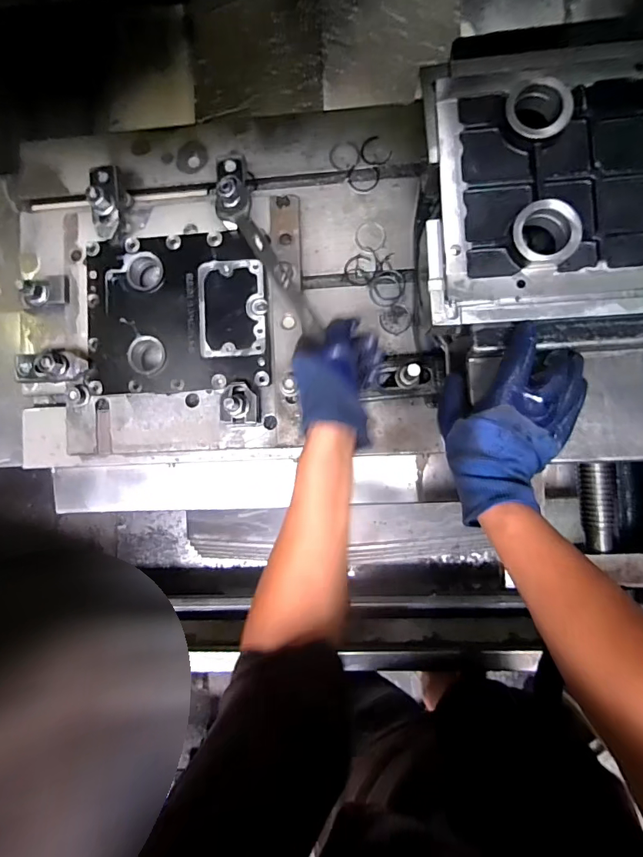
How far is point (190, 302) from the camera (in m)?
0.60
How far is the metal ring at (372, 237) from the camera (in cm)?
63.4
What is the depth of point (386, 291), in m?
0.63
